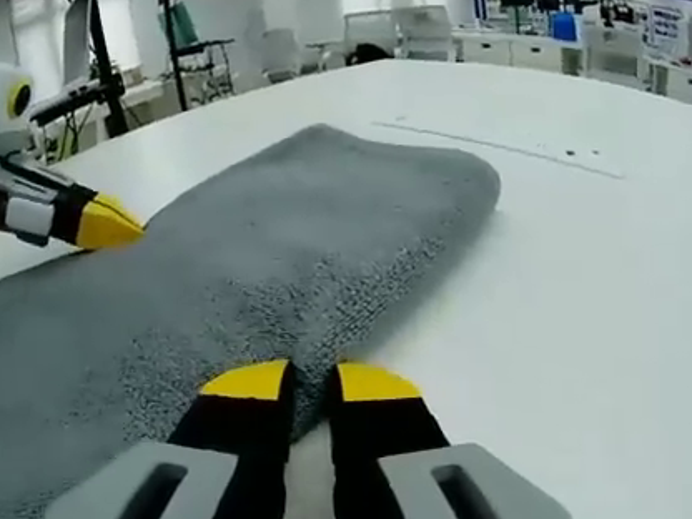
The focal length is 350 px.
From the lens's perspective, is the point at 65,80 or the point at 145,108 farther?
the point at 145,108

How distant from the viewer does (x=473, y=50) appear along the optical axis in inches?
88.00

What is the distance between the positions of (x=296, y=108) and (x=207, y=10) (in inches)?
186.47

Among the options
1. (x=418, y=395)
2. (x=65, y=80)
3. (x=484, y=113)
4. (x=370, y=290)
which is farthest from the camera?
(x=65, y=80)

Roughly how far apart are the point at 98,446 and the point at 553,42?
2.755m

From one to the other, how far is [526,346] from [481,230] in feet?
0.286

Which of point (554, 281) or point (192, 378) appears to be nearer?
point (192, 378)

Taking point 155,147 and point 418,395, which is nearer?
point 418,395

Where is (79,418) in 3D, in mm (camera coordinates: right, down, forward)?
(-105, 72, 104)

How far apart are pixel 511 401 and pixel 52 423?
0.184 meters

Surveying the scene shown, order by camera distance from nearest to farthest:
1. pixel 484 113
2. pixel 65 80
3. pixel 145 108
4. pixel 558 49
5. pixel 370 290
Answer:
pixel 370 290
pixel 484 113
pixel 65 80
pixel 558 49
pixel 145 108

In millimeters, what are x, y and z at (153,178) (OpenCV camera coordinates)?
(-205, -83, 330)

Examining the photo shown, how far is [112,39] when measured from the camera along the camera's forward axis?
306.5cm

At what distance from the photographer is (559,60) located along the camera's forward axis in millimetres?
1799

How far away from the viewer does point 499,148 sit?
300mm

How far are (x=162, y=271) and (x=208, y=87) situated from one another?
7.498ft

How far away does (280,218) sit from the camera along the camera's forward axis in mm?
198

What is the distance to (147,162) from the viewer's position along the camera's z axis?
38.9 centimetres

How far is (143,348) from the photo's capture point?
0.429 feet

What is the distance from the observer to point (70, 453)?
3.63 inches

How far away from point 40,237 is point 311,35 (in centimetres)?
445.4

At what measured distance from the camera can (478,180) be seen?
19.6 cm

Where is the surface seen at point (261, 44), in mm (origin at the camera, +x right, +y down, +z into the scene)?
(-833, -2229, 3098)
